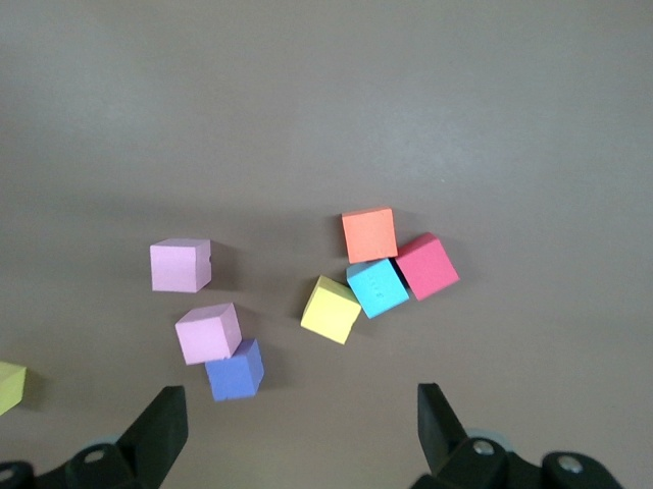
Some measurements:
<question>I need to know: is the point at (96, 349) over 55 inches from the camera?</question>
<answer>no</answer>
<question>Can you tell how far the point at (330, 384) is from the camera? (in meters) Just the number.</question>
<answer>0.593</answer>
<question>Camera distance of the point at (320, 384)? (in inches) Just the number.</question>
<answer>23.4</answer>
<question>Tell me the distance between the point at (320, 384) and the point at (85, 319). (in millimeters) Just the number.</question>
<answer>368</answer>
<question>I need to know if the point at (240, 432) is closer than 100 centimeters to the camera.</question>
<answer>yes</answer>
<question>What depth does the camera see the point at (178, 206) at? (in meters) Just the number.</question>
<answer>0.551</answer>
